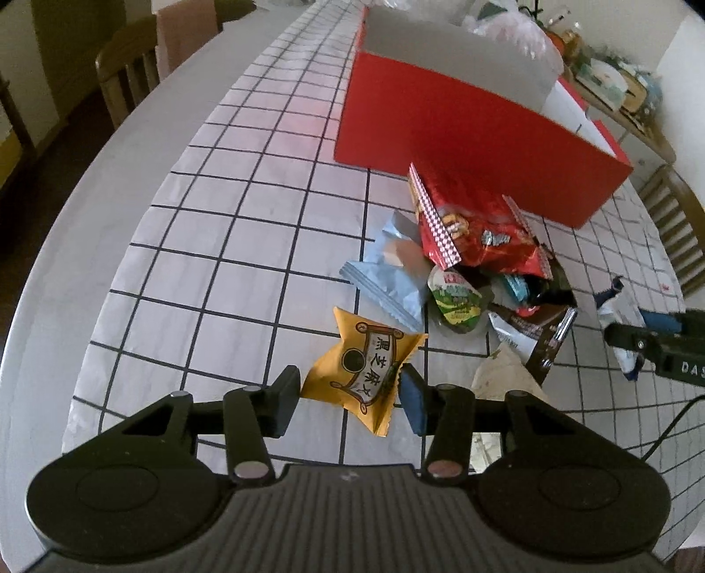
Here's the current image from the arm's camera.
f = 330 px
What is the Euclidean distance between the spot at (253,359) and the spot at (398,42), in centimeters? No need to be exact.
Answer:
39 cm
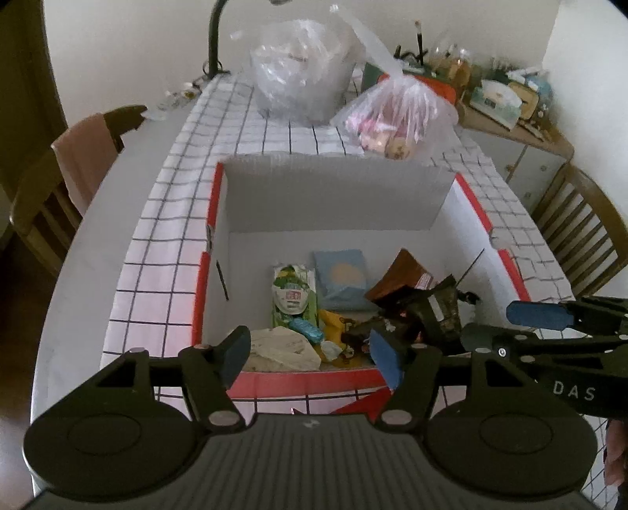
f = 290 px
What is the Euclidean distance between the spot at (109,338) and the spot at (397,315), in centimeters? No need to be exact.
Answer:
30 cm
